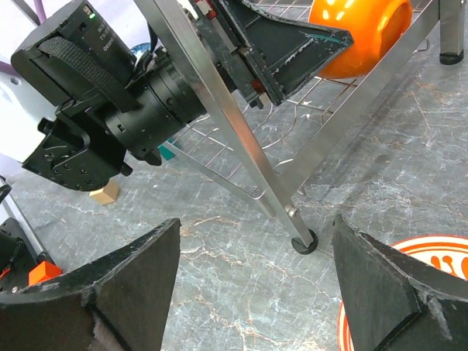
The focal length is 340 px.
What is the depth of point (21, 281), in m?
0.43
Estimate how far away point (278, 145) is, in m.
0.40
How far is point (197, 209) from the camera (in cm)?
39.2
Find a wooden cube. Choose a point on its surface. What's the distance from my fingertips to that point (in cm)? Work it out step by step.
Where the fingertips would meet: pixel (255, 224), depth ≈ 15.0 cm
Wooden cube: pixel (109, 195), depth ≈ 46.6 cm
Ahead = object depth − fingertip depth = 46.6 − 15.0 = 31.6 cm
Right of the fingertips ≈ -20.8 cm
Down from the fingertips ≈ -0.5 cm
Straight-line distance = √(ahead² + right² + down²) = √(31.6² + (-20.8)² + (-0.5)²) = 37.8 cm
